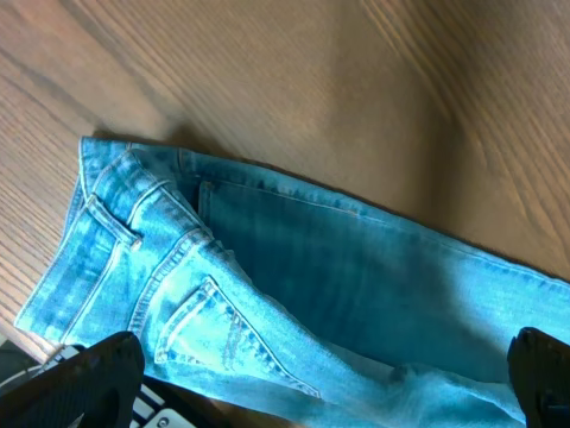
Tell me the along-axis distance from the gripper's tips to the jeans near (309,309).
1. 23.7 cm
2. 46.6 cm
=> 1
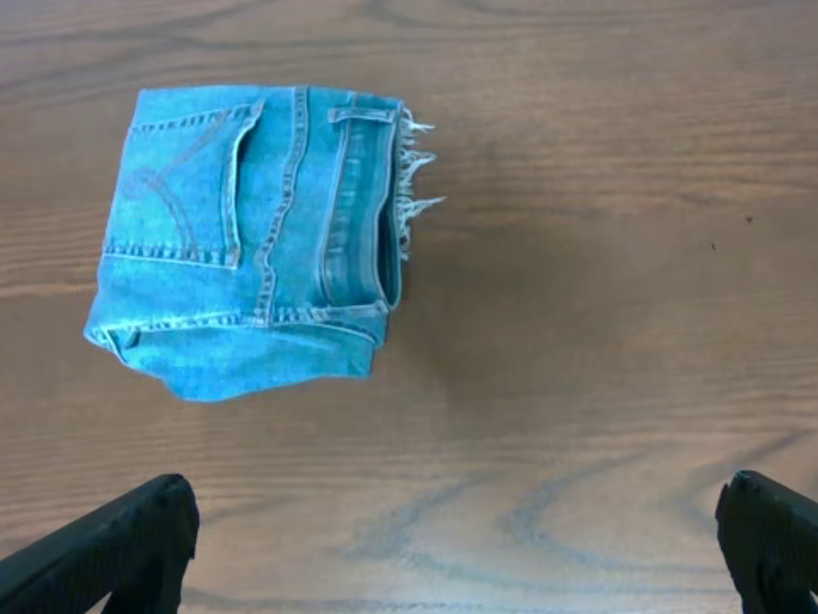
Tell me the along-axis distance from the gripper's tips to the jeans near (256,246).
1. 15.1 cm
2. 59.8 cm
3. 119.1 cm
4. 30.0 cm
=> 4
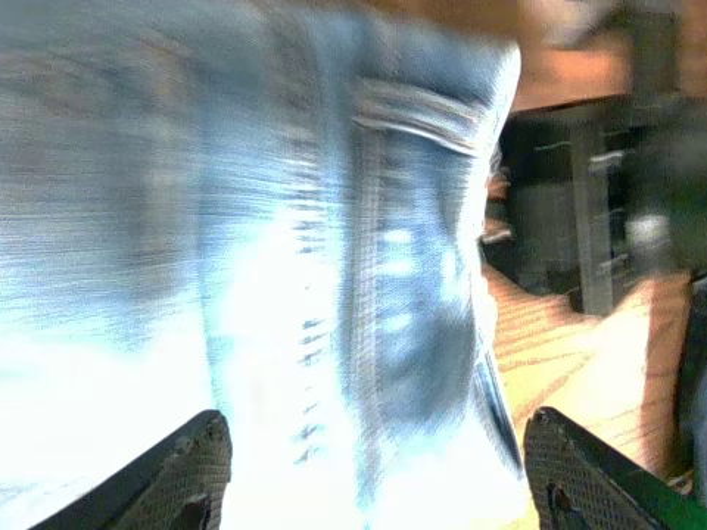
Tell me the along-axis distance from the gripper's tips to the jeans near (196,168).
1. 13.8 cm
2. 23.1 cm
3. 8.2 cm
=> 1
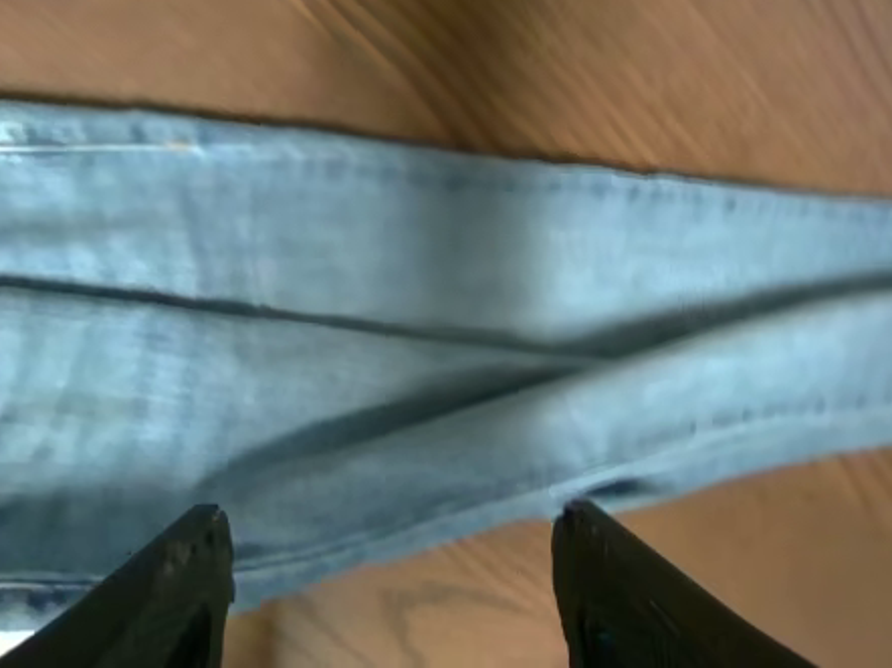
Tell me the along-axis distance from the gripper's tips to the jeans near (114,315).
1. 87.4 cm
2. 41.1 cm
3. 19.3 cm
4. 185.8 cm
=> 3
